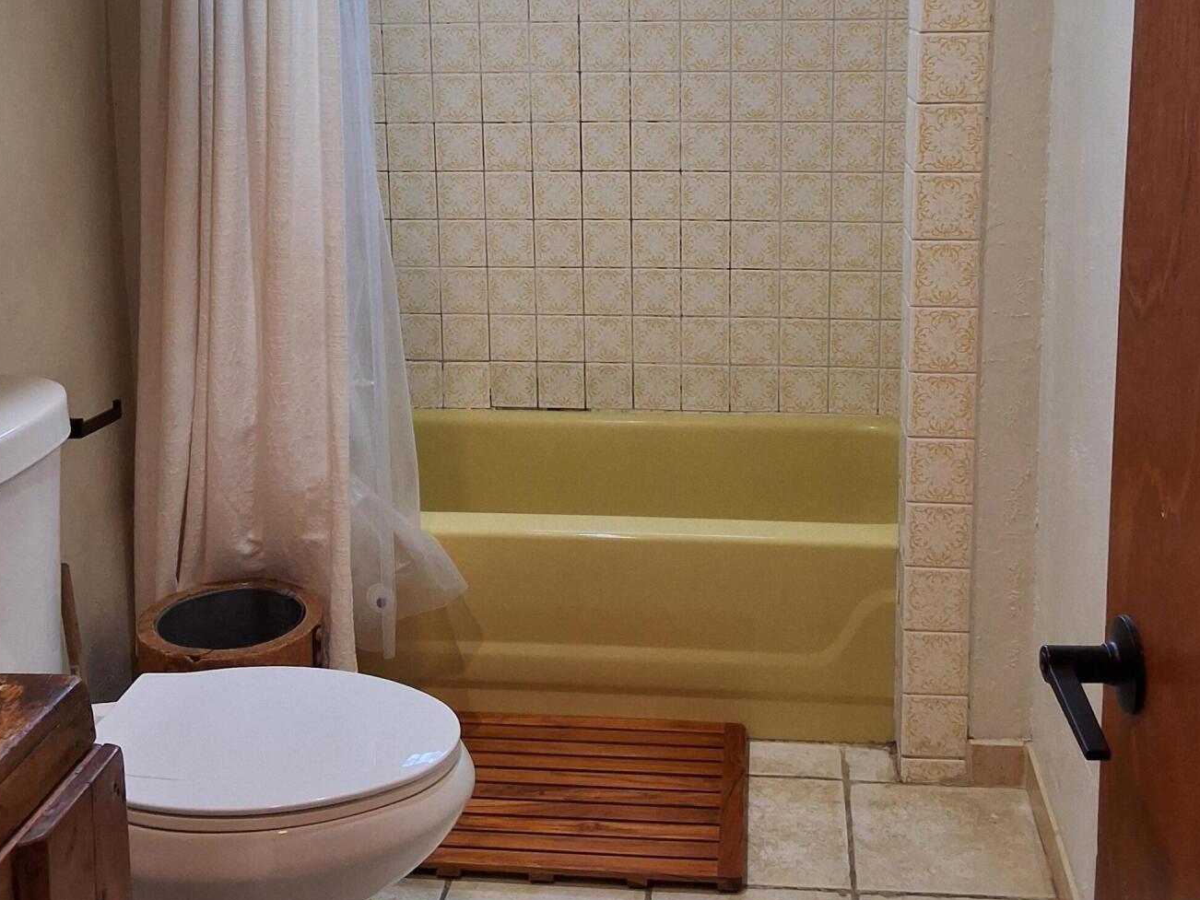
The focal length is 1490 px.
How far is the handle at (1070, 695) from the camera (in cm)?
91.3
